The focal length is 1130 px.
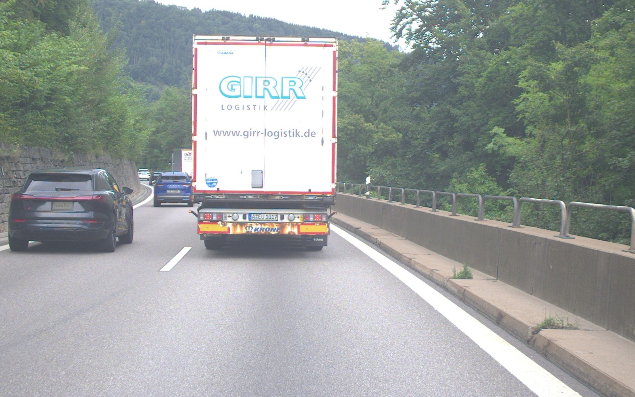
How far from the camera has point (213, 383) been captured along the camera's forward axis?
8378 mm

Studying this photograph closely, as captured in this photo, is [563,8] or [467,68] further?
[467,68]

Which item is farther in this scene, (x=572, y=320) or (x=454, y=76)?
(x=454, y=76)

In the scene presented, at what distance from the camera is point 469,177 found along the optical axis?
55.2 m

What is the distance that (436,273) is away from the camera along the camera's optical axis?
55.4 ft

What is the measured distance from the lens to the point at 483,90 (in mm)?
53515

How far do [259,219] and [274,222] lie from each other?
27 cm

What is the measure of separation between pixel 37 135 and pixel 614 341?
990 inches

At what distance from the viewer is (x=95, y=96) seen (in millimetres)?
44064

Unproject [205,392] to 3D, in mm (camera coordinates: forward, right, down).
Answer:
(8064, -783, 1401)

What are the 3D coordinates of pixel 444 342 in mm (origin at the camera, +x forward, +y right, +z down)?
(10544, 1201, 1366)

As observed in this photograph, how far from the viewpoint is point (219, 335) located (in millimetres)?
10780

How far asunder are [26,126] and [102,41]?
11.0m

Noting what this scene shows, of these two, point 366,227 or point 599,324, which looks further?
point 366,227

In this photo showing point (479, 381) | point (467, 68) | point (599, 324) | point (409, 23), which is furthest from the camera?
point (409, 23)

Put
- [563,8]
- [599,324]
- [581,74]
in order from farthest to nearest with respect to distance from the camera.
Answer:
1. [563,8]
2. [581,74]
3. [599,324]

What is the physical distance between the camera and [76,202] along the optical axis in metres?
19.9

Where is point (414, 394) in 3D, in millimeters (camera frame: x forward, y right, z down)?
(8078, 709, 1417)

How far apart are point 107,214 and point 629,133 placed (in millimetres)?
15931

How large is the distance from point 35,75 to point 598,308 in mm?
19276

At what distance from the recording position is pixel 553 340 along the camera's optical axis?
973 cm

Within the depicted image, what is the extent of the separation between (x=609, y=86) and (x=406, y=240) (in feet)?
56.6

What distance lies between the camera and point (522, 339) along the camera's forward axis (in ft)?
34.9
